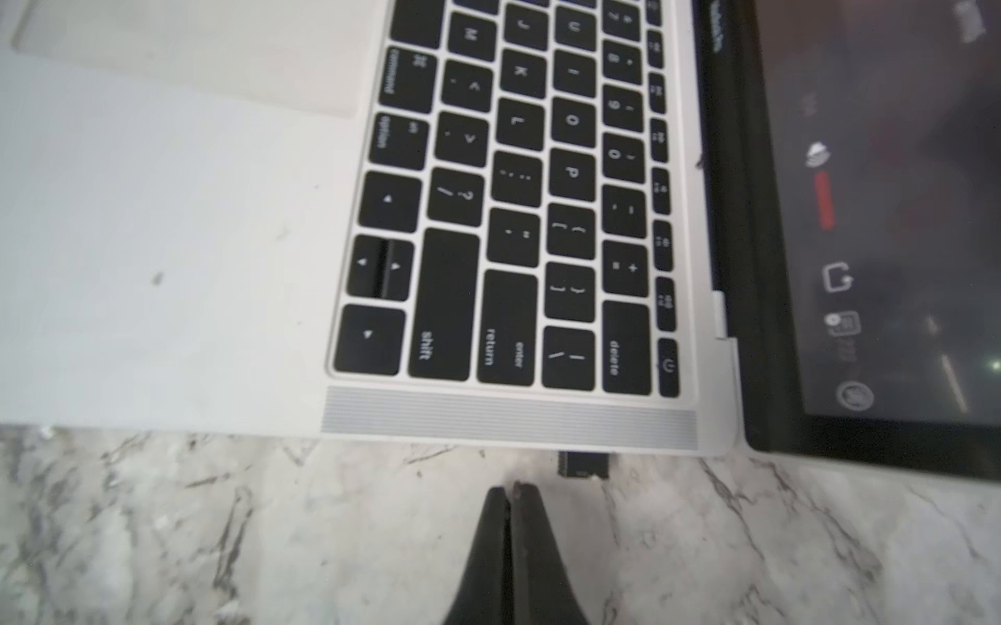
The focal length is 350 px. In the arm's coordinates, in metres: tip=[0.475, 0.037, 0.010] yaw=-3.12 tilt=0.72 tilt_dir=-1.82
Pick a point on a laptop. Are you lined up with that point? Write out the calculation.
Laptop: pixel (631, 226)
Where the gripper would land if lowered straight down: (505, 509)
Offset right in the picture ~ 0.039 m
Offset up in the picture ~ 0.078 m
Picture right, in the arm's axes = (cos(yaw), sin(yaw)) = (cos(-3.12), sin(-3.12)) = (-1.000, -0.022)
Picture up, in the arm's axes = (-sin(yaw), cos(yaw)) = (0.022, -1.000)
Move = offset right * picture right + offset up * picture up = 0.039 * (-1.000, -0.022) + 0.078 * (0.022, -1.000) = (-0.037, -0.079) m
Goal = tip + move = (0.475, 0.037) + (-0.037, -0.079) = (0.438, -0.042) m
Length of the move = sqrt((-0.037)**2 + (-0.079)**2) = 0.087 m
Lined up (within 0.02 m)? 0.087 >= 0.02, so no
